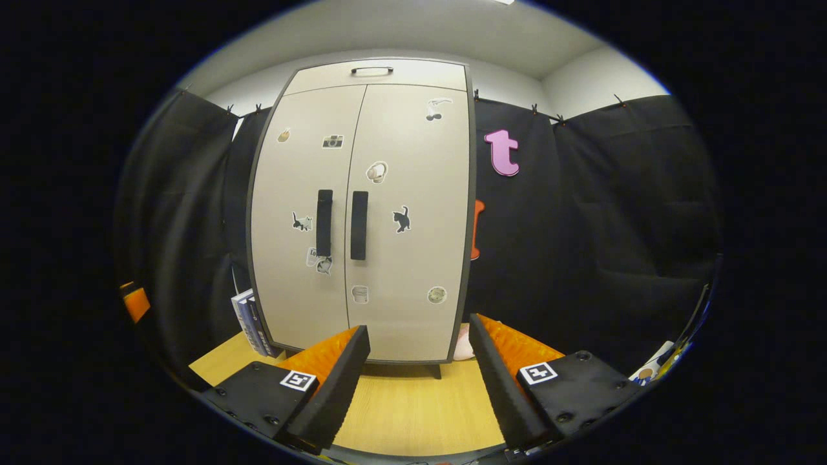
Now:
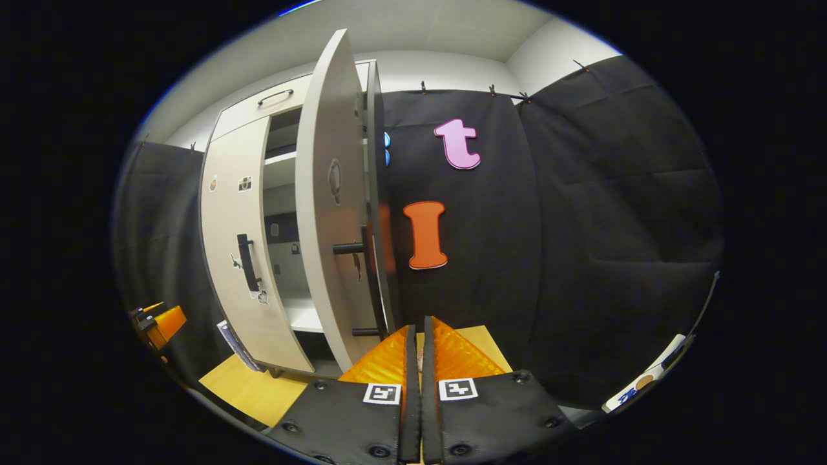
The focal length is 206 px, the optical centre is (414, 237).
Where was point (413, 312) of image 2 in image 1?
hidden
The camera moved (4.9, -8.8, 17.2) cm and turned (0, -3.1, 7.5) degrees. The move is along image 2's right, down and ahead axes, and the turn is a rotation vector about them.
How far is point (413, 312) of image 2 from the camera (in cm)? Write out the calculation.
Match in image 1: hidden, so can't triangulate
Depth by eye ≈ 37.2 cm
